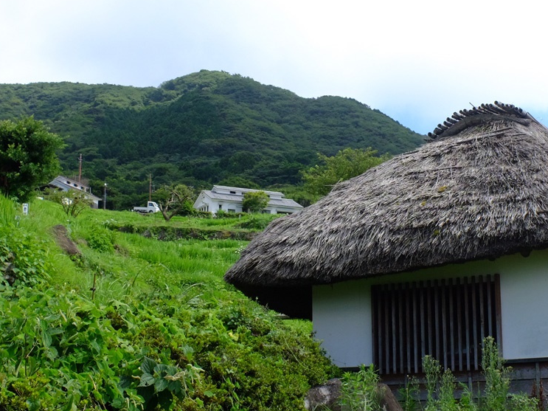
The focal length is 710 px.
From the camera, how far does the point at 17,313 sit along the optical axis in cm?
413

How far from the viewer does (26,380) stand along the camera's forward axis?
3.53 meters

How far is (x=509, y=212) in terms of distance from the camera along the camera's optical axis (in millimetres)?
7262

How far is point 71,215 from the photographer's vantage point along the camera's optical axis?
743 inches

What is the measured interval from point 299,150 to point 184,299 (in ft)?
191

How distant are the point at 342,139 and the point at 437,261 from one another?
60841 millimetres

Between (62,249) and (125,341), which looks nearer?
(125,341)

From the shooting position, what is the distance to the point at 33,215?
1228cm

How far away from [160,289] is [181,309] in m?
3.08

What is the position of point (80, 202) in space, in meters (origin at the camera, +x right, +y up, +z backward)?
(-5.56, 0.08, -20.54)

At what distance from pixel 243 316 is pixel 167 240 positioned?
1558 centimetres

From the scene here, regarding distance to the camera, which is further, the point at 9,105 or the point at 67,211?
the point at 9,105

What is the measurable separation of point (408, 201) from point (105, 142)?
59.1 metres

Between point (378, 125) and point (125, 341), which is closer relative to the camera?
point (125, 341)

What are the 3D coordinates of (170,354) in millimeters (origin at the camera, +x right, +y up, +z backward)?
(-681, -978, -4668)

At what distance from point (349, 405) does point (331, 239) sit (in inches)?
97.8

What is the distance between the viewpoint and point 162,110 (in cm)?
7495

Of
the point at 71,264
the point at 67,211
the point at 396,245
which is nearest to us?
the point at 396,245

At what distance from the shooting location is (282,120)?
245 ft

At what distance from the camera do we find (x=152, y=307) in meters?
5.96

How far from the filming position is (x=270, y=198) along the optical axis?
47269 millimetres

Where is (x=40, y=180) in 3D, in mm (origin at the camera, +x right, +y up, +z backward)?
(-4375, 471, -13479)

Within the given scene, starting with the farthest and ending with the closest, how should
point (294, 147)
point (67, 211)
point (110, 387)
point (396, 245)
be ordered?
point (294, 147), point (67, 211), point (396, 245), point (110, 387)
